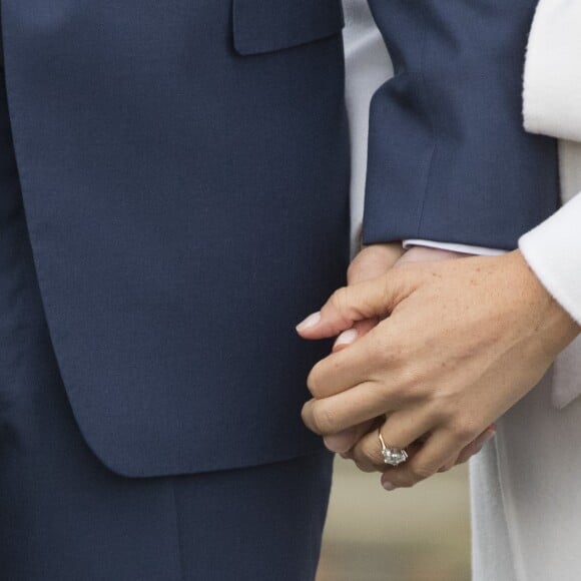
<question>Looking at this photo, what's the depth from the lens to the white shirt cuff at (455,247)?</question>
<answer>Maybe 1.070 metres.</answer>
